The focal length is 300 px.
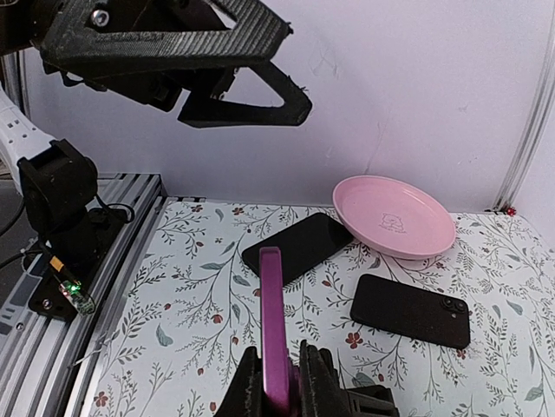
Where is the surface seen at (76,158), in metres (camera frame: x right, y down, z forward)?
(-0.215, -0.051, 0.262)

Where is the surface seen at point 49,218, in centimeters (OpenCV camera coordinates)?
(-23.4, 1.2, 24.0)

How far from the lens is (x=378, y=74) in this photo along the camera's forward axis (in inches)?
16.29

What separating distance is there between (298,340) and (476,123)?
0.488 m

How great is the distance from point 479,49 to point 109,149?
684 millimetres

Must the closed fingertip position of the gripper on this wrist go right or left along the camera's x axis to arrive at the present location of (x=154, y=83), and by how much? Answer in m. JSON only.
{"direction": "left", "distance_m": 0.065}

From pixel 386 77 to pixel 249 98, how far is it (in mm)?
220

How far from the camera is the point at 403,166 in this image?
507mm

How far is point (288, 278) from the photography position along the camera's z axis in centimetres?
33.3

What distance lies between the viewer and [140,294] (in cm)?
29.9

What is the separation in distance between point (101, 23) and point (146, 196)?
1.356 ft

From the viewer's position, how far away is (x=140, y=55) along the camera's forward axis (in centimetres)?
7.6

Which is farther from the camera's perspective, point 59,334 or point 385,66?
point 385,66

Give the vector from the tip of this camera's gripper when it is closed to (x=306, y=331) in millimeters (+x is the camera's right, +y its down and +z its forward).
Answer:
(27, 74, 188)

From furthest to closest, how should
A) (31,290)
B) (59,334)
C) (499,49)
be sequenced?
(499,49) → (31,290) → (59,334)

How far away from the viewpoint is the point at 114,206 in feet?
1.387

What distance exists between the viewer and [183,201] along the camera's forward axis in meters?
0.449

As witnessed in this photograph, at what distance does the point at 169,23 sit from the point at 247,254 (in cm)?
29.3

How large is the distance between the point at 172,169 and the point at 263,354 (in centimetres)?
48.3

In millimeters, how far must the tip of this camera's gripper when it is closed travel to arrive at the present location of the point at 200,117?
135

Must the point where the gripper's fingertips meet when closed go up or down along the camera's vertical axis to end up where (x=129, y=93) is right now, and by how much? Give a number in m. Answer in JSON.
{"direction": "up", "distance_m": 0.107}

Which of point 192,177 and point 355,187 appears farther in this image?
point 192,177

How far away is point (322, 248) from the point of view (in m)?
0.377

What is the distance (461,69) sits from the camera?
1.303ft

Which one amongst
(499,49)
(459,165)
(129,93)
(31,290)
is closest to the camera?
(129,93)

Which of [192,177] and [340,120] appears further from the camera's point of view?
[192,177]

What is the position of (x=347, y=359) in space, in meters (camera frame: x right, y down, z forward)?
(0.067, 0.148, 0.255)
